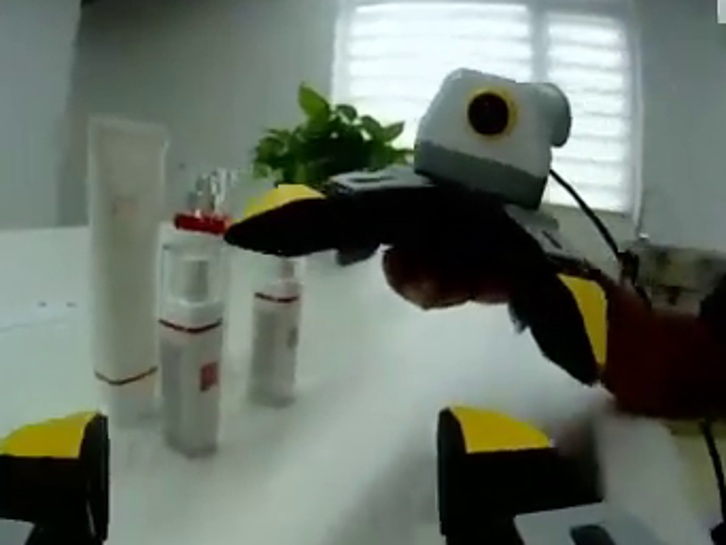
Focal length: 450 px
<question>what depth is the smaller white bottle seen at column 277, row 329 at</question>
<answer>about 1.0 ft</answer>
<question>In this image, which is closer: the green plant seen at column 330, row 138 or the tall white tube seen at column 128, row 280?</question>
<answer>the tall white tube</answer>
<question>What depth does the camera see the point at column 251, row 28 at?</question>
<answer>about 8.6 ft</answer>
